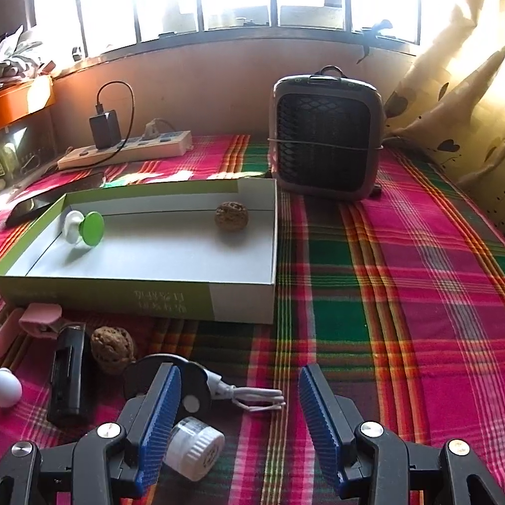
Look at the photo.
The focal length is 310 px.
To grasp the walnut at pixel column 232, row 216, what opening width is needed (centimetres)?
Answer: 2.9
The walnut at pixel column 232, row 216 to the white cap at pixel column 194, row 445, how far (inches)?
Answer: 7.5
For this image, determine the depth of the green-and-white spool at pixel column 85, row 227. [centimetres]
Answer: 25.5
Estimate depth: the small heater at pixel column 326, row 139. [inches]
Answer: 10.4
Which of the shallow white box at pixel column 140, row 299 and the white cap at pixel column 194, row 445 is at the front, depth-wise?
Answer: white cap
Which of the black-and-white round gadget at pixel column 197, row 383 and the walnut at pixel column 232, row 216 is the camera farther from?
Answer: walnut
